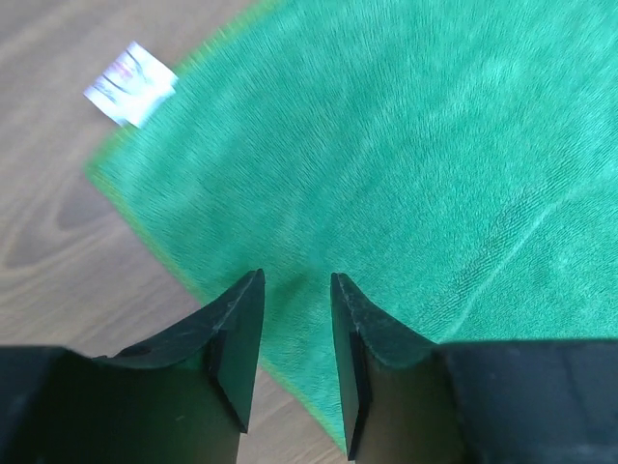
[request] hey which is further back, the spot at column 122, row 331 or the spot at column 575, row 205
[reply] spot at column 575, row 205
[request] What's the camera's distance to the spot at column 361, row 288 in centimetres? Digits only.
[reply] 17.5
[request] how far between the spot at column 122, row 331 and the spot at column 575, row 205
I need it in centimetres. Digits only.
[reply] 19.6
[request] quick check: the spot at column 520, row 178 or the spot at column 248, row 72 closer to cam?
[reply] spot at column 248, row 72
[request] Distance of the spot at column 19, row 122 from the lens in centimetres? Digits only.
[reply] 13.9
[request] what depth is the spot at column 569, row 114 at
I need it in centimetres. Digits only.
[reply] 16.4
